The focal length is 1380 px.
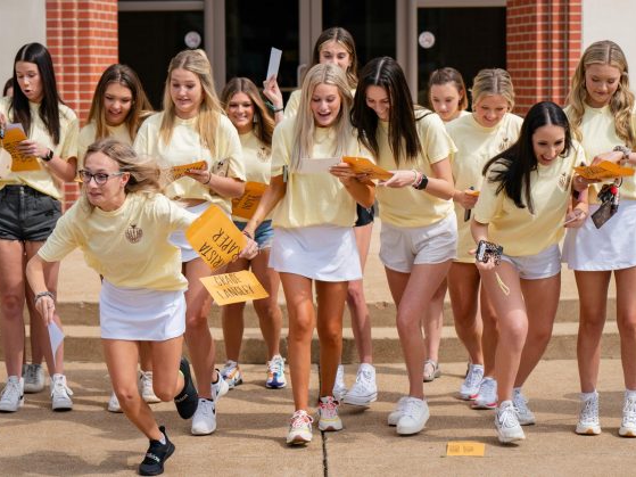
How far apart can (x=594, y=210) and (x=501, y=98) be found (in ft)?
3.22

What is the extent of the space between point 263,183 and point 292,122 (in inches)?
35.4

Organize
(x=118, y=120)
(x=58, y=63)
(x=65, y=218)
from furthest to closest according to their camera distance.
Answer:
(x=58, y=63)
(x=118, y=120)
(x=65, y=218)

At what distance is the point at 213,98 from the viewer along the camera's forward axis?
303 inches

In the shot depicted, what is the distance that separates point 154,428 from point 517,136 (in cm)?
277

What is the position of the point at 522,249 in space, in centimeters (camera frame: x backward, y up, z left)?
(-719, -6, -107)

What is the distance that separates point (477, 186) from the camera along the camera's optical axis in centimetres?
789

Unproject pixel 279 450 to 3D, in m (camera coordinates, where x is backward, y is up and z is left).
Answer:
(-7.14, -1.10, 0.20)

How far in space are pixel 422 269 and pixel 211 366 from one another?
1296 millimetres

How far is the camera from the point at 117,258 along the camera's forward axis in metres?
6.69

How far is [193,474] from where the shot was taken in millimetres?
6776

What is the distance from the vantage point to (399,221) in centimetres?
749

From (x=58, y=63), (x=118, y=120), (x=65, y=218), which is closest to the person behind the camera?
(x=65, y=218)

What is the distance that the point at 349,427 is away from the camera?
7567mm

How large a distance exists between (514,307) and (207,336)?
171 cm

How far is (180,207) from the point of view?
6850 mm

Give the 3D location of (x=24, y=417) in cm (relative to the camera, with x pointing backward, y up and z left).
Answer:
(-790, -103, 168)

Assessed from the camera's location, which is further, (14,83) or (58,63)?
(58,63)

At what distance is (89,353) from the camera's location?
30.5 feet

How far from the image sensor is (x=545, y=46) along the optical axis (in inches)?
485

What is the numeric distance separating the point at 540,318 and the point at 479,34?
678 centimetres

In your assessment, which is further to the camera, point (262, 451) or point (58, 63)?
point (58, 63)
